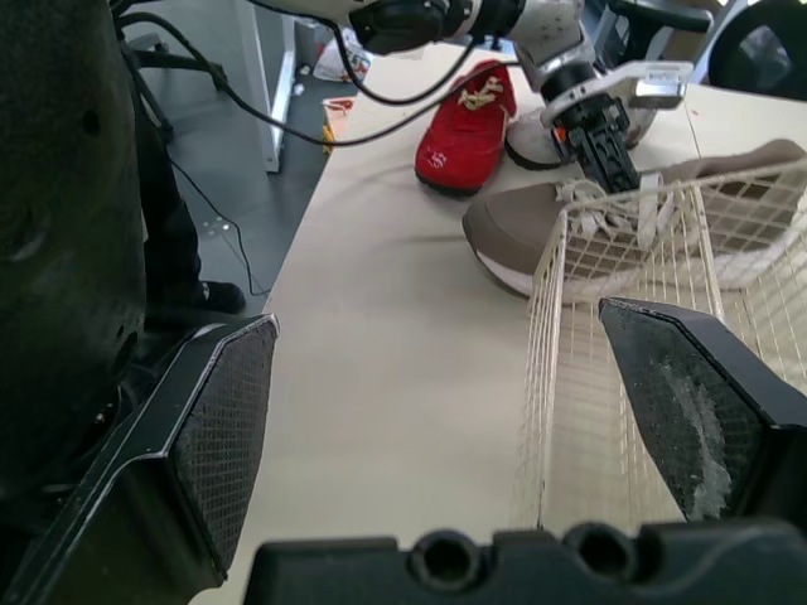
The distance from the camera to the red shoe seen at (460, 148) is 44.3 centimetres.
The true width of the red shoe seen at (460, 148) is 7.0 centimetres.
